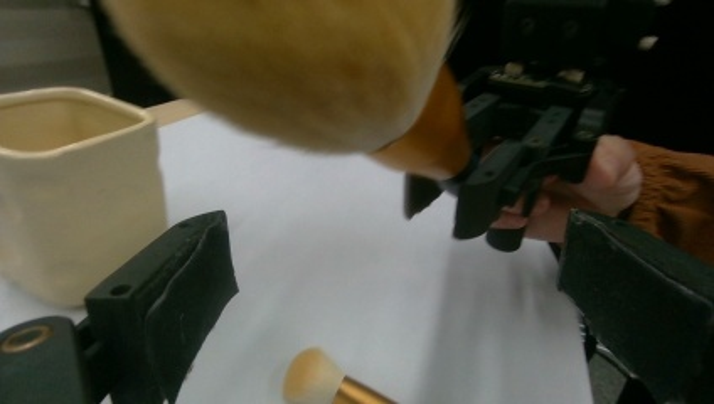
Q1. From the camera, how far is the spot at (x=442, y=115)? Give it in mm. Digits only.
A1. 79

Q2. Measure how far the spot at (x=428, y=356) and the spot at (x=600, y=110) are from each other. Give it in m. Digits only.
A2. 0.179

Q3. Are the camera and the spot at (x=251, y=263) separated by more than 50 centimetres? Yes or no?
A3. No

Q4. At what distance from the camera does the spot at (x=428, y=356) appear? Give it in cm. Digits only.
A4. 24.7

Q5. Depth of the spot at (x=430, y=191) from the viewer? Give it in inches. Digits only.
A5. 5.5

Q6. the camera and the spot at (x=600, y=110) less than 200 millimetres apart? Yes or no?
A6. Yes

